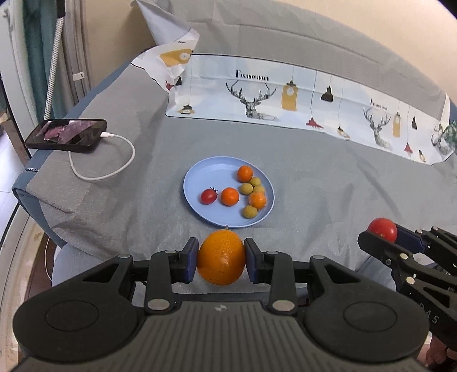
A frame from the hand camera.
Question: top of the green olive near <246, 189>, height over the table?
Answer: It reaches 20mm.

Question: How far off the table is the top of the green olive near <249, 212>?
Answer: Its top is 21mm up.

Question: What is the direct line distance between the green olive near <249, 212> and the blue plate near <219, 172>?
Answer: Close to 128mm.

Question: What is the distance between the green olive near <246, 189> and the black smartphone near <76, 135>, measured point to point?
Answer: They're about 349mm apart.

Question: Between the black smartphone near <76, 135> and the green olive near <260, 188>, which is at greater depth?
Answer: The green olive is the farther one.

